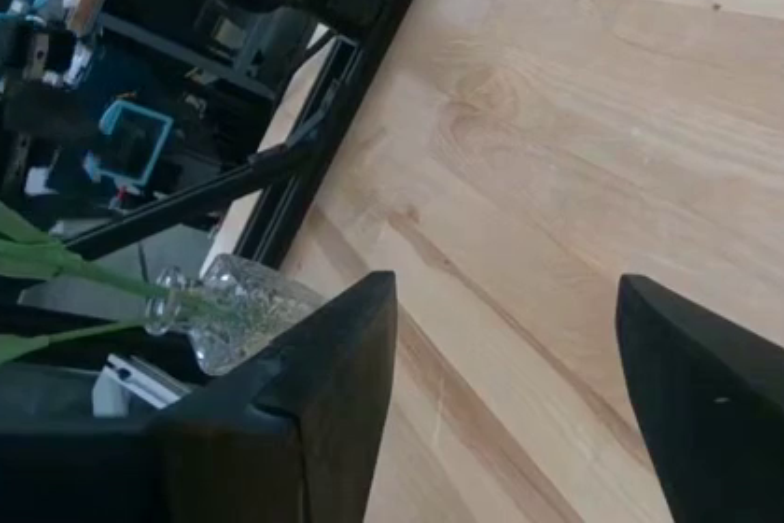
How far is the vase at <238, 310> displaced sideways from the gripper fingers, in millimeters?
left 158 millimeters

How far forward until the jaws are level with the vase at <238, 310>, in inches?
about 10.1 inches

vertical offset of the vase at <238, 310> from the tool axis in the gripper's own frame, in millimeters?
down 165 millimeters

